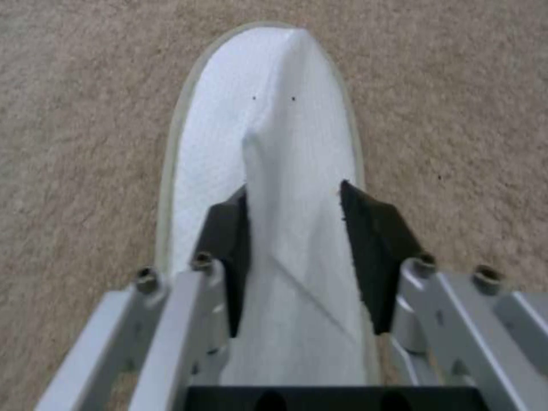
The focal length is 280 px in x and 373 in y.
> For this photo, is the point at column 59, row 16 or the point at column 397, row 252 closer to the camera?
the point at column 397, row 252
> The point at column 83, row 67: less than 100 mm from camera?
no
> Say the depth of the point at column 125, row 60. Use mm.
about 195 mm
